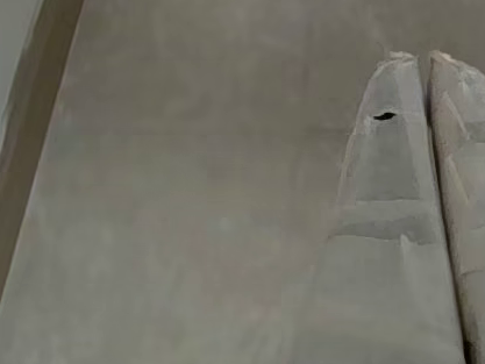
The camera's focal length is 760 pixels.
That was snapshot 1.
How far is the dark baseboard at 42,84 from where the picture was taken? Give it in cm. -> The distance from the camera to the dark baseboard at 42,84 is 86.6 centimetres.
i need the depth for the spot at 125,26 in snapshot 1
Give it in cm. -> The photo places the spot at 125,26 in snapshot 1 at a depth of 92.0 centimetres.
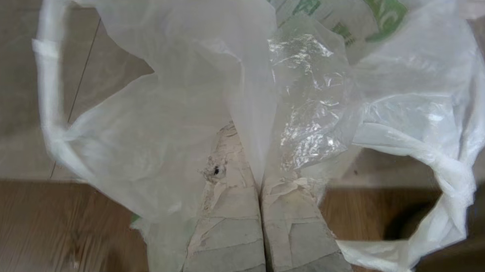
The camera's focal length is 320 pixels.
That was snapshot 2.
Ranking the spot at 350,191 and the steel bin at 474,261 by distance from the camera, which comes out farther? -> For the spot at 350,191 versus the steel bin at 474,261, the deeper object is the spot at 350,191.
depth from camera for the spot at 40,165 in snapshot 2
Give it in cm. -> Measured from the camera, the spot at 40,165 in snapshot 2 is 77.2 centimetres away.
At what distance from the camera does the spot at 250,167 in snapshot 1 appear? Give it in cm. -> The z-distance from the camera to the spot at 250,167 in snapshot 1 is 81.7 centimetres.
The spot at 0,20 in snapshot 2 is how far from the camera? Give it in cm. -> The spot at 0,20 in snapshot 2 has a depth from the camera of 102.5 centimetres.
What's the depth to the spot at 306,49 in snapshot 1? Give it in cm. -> The estimated depth of the spot at 306,49 in snapshot 1 from the camera is 86.9 centimetres.
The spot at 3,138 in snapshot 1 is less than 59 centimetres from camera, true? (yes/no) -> no
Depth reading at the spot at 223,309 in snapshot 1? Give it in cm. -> The camera sees the spot at 223,309 in snapshot 1 at a depth of 75.9 centimetres.
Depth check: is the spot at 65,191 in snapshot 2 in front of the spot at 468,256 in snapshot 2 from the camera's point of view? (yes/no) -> no
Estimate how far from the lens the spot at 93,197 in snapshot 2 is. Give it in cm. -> The camera is separated from the spot at 93,197 in snapshot 2 by 73.2 centimetres.
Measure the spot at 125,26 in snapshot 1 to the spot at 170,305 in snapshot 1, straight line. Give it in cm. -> Going straight from the spot at 125,26 in snapshot 1 to the spot at 170,305 in snapshot 1 covers 34.6 centimetres.
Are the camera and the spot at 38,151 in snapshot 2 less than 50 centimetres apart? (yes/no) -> no
